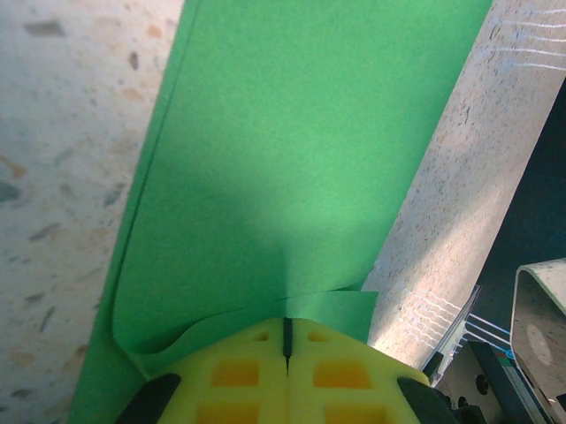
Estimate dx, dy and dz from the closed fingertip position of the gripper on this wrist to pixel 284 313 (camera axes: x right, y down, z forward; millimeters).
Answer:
(-1, -6, 2)

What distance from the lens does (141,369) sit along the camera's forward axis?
2.43 inches

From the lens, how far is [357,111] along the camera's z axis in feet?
0.28

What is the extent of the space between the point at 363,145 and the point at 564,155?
57.3 centimetres

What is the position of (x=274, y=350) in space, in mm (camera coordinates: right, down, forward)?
(-2, 29, 72)

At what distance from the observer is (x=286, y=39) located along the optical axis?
59 millimetres

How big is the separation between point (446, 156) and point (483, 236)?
27.1 cm

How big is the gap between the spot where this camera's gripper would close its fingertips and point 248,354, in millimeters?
24

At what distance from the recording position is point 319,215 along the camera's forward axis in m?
0.09

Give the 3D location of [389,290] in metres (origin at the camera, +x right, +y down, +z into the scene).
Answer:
(0.052, 0.039, 0.168)

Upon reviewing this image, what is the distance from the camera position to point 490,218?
372mm

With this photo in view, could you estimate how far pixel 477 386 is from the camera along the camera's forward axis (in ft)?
0.41

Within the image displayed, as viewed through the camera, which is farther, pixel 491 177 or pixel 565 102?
pixel 565 102

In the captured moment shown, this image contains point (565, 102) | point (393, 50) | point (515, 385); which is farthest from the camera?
point (565, 102)

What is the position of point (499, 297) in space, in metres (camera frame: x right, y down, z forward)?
(0.379, 0.151, 0.598)

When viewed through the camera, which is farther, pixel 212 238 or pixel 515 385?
pixel 515 385

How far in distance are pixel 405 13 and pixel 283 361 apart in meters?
0.09

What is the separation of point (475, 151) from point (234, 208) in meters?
0.18

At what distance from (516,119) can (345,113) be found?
0.830 feet

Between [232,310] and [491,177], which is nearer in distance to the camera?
[232,310]

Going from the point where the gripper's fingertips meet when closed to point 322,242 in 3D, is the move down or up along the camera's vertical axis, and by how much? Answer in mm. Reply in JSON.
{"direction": "up", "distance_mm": 26}

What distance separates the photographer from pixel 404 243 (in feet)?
0.52

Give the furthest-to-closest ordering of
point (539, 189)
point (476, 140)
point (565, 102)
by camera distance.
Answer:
1. point (539, 189)
2. point (565, 102)
3. point (476, 140)

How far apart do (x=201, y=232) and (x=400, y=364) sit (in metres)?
0.05

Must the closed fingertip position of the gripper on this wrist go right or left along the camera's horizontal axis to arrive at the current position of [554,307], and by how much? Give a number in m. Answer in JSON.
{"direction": "right", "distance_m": 0.060}

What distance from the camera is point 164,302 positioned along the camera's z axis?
2.39 inches

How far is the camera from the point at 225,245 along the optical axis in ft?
0.22
